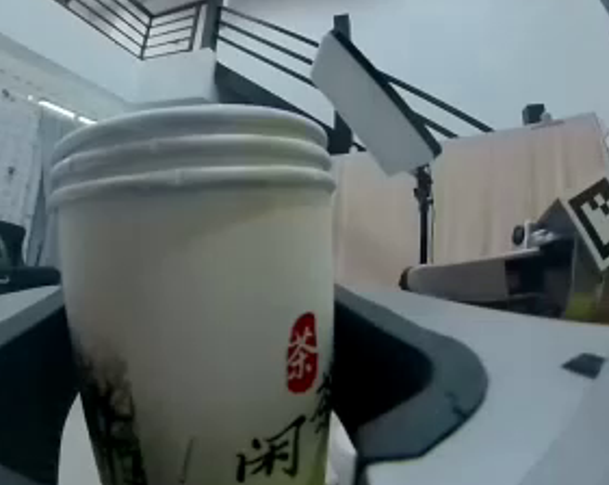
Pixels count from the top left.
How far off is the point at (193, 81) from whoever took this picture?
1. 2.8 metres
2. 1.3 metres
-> 1. 2.8 metres
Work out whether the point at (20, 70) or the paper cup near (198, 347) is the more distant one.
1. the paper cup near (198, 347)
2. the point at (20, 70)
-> 2. the point at (20, 70)
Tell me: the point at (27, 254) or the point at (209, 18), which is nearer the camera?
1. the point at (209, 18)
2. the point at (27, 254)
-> 2. the point at (27, 254)
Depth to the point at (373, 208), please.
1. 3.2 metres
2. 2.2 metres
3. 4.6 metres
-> 2. 2.2 metres
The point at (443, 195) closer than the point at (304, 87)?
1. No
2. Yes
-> 2. Yes
